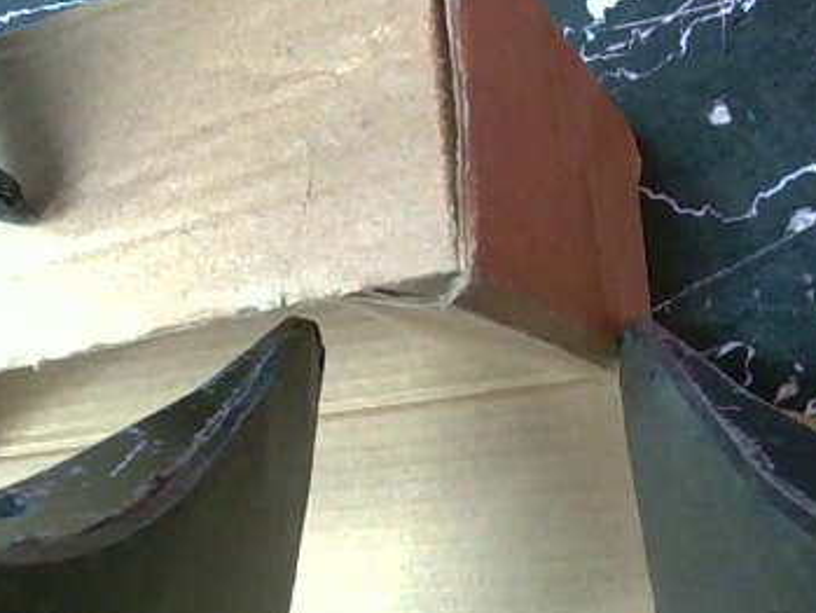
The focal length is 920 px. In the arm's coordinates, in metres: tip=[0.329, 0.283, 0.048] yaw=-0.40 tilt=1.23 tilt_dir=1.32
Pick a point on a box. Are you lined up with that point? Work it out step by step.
Box: at (337, 122)
Spot straight below the gripper: (473, 346)
Gap right in the picture ~ 0.005 m, ignoring height (the point only appears left of the landing spot because of the viewpoint)
Gap up in the picture ~ 0.015 m
Picture right, in the arm's axes = (cos(yaw), sin(yaw)) = (cos(-0.40), sin(-0.40)) = (0.921, -0.389)
Picture up, in the arm's axes = (-sin(yaw), cos(yaw)) = (0.389, 0.921)
Move = gap right * picture right + gap up * picture up = 0.005 * (0.921, -0.389) + 0.015 * (0.389, 0.921) = (0.010, 0.012) m
Target = tip + move = (0.329, 0.283) + (0.010, 0.012) = (0.339, 0.295) m
Length of the move = sqrt(0.010**2 + 0.012**2) = 0.016 m
Lined up (within 0.02 m)? 0.016 < 0.02, so yes
